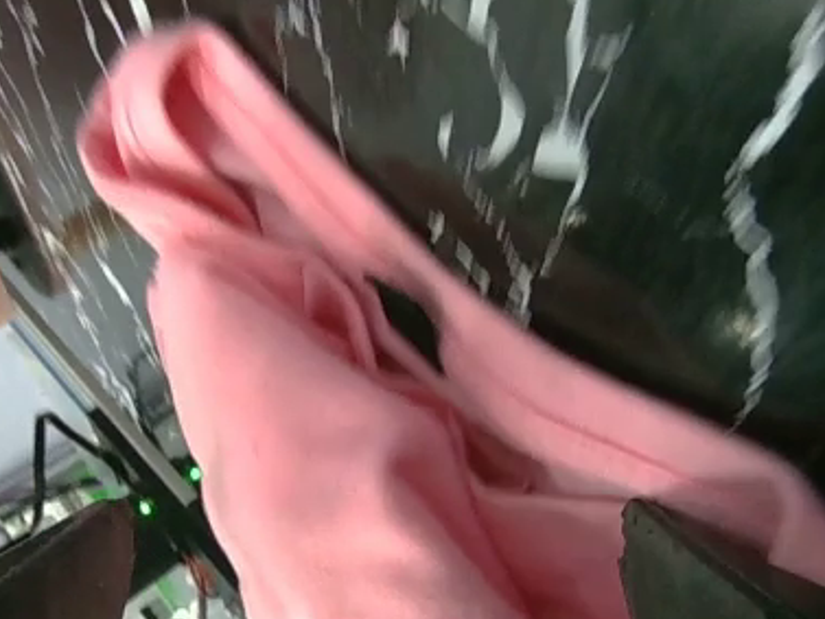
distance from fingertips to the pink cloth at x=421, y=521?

Around 0.9 centimetres.

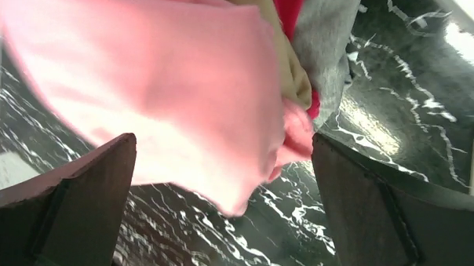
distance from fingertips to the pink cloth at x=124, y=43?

Around 6.6 centimetres.

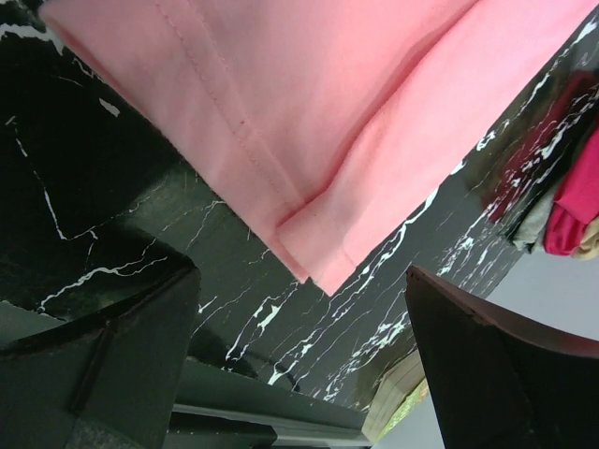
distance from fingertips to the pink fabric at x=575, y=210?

Around 41.9 centimetres.

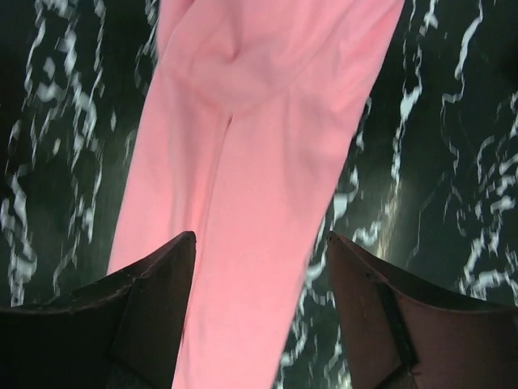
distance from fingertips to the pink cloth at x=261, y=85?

Around 16.5 centimetres.

